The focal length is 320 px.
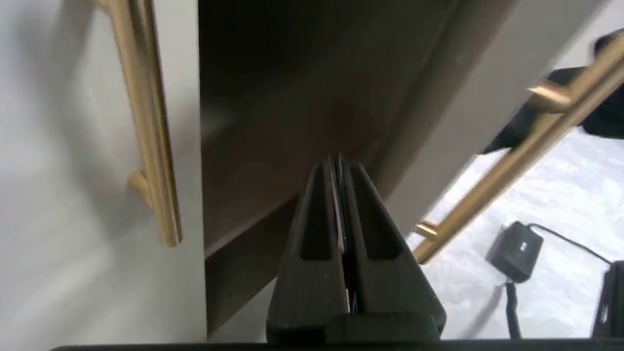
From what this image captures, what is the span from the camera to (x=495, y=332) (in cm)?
78.1

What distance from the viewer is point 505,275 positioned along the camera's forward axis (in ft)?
2.970
